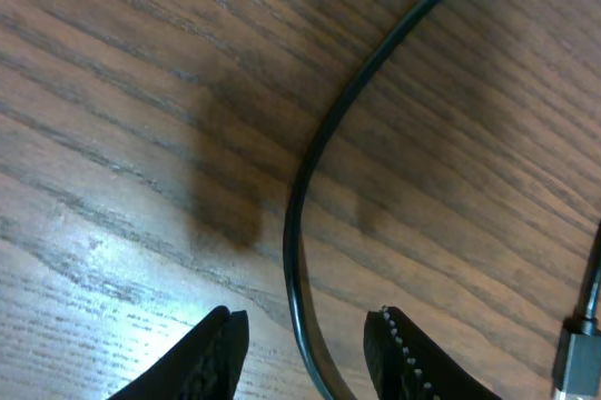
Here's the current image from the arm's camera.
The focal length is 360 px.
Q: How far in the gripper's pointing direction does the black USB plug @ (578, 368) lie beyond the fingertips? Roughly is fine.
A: 3 centimetres
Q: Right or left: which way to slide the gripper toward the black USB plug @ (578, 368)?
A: right
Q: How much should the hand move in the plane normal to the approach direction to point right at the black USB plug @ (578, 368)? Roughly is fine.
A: 12 centimetres right; 6 centimetres down
